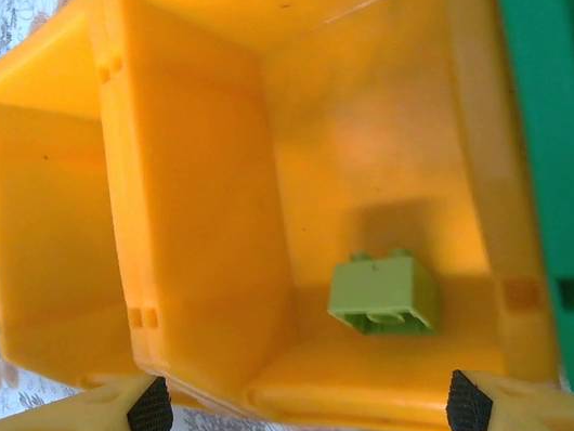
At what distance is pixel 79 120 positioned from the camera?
0.846ft

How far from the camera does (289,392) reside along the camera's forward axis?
15.5cm

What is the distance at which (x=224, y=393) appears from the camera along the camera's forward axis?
15.9 centimetres

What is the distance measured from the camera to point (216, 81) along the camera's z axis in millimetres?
180

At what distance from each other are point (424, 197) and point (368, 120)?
0.040 metres

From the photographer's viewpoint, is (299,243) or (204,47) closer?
(204,47)

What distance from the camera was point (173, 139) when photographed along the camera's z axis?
6.21 inches

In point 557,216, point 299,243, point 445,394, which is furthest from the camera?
point 299,243

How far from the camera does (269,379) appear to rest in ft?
0.543

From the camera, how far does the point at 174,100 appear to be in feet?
0.529

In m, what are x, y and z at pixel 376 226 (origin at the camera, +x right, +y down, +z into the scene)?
(0.038, 0.005, 0.178)

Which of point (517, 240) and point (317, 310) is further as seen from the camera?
point (317, 310)

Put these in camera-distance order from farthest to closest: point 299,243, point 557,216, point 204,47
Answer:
point 299,243, point 204,47, point 557,216

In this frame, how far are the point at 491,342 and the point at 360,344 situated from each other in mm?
52

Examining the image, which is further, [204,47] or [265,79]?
[265,79]

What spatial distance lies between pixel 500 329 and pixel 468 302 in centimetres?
7.8

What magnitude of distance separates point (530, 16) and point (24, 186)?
9.47 inches

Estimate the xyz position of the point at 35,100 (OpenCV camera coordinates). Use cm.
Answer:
(-13.2, -6.0, 22.7)

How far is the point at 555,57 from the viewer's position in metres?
0.075

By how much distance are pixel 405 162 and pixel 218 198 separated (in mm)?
77

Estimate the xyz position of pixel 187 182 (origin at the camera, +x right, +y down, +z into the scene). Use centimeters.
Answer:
(-3.7, -1.2, 16.0)

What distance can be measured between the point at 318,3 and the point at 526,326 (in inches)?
5.73

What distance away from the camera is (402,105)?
170 millimetres
